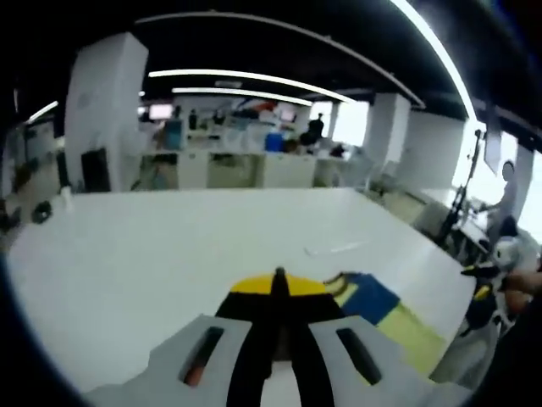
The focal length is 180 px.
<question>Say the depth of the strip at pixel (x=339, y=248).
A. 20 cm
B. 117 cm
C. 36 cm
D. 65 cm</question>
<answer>D</answer>
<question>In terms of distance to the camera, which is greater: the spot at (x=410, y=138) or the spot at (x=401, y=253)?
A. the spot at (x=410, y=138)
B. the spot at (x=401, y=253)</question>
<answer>A</answer>
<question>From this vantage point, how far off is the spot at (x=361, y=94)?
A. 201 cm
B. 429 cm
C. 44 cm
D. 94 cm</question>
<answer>B</answer>
